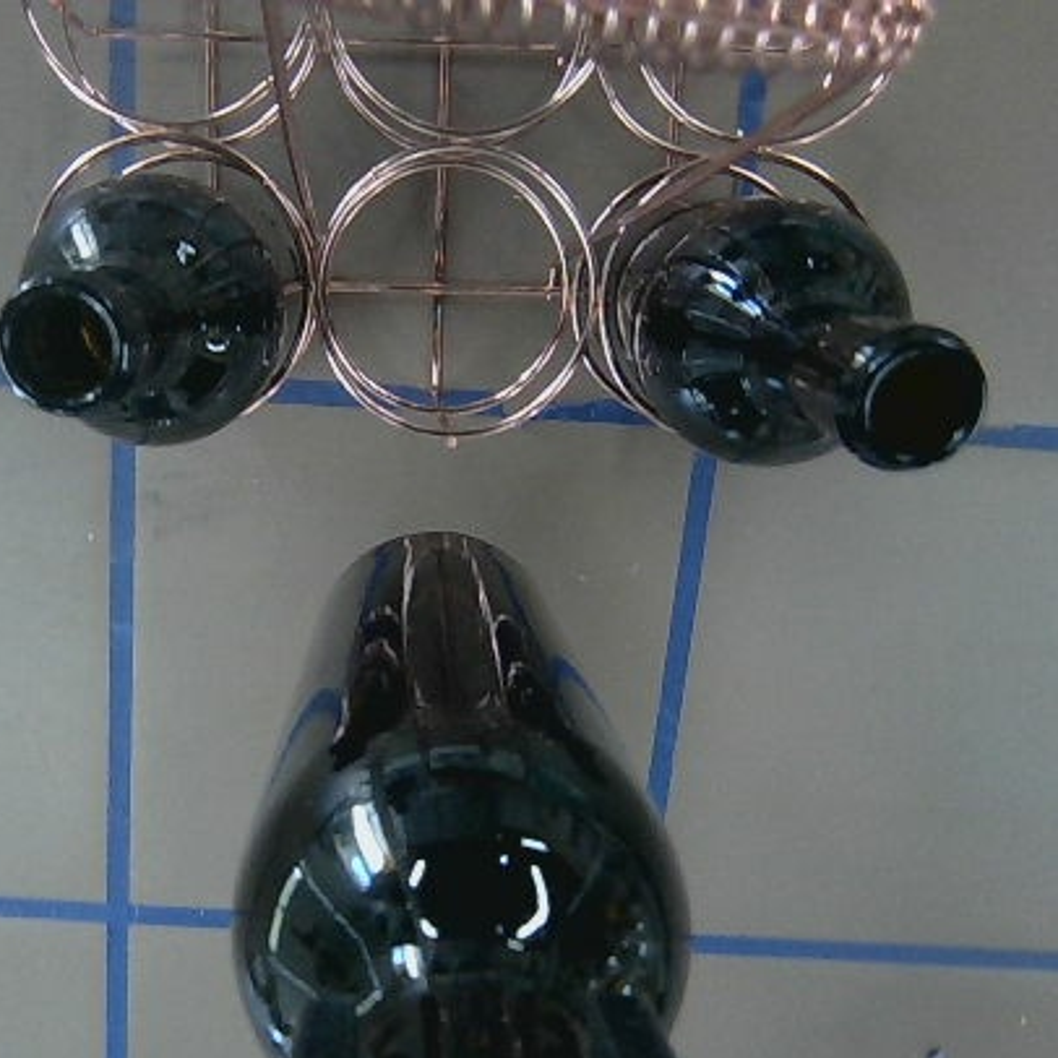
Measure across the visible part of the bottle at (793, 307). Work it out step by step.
Real size ≈ 6.7 cm
Opposite edges: (788, 458), (798, 203)
Apparent size = √((798 − 788)² + (458 − 203)²) = 255 px
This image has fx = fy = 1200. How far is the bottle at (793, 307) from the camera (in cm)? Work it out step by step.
Distance = focal length × real size / apparent size = 1200 × 6.7 / 255 = 31.5 cm
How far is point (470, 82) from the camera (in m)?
0.453
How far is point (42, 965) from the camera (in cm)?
55.8
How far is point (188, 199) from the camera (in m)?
0.312
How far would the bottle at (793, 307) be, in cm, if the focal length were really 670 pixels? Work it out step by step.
Distance = focal length × real size / apparent size = 670 × 6.7 / 255 = 17.6 cm
